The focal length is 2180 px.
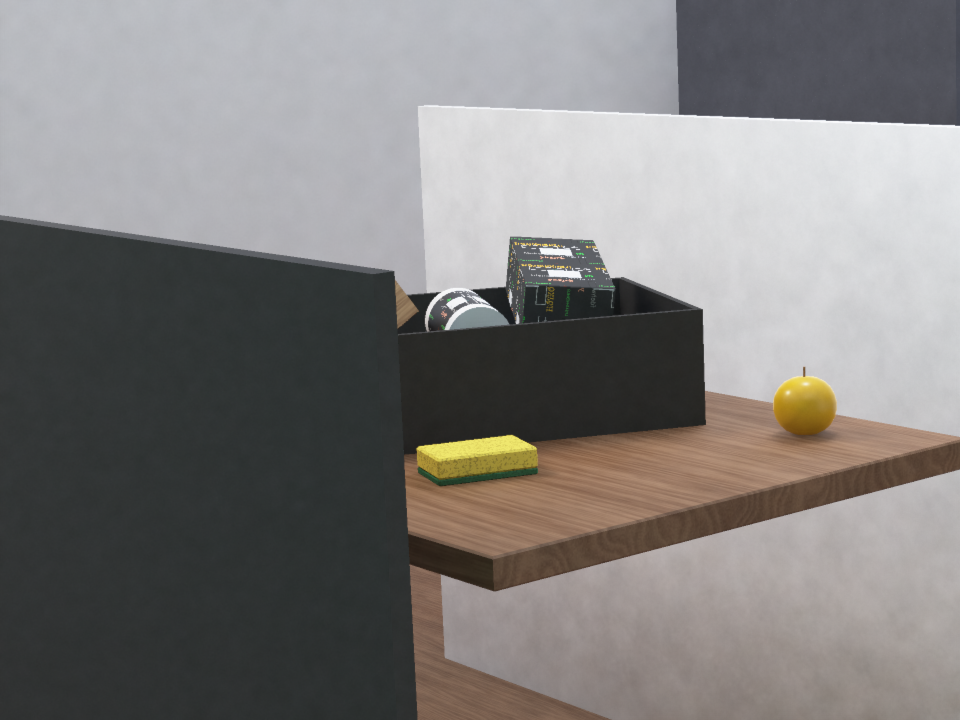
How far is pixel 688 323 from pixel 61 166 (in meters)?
3.526

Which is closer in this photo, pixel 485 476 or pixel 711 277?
pixel 485 476

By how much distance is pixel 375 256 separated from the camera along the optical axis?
5.429m

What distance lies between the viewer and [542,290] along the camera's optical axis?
222.1cm

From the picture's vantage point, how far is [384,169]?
5.387 meters

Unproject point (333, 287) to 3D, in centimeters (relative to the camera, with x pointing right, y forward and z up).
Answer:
(-11.4, 170.2, 5.7)

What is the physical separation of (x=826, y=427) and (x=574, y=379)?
0.834ft

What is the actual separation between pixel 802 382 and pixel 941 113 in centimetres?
237.5

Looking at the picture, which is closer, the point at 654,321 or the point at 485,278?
the point at 654,321

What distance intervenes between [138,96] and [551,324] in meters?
3.428

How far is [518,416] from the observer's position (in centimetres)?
218.4

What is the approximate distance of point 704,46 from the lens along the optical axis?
489.7 cm

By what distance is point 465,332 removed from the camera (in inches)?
84.87

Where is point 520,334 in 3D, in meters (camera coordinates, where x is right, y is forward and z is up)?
(0.040, 2.170, 0.025)

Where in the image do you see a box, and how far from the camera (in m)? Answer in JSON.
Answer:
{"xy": [557, 280], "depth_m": 2.238}

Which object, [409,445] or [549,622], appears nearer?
[409,445]

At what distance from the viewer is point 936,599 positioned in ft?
8.683

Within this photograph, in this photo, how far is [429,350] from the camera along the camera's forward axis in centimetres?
215.0
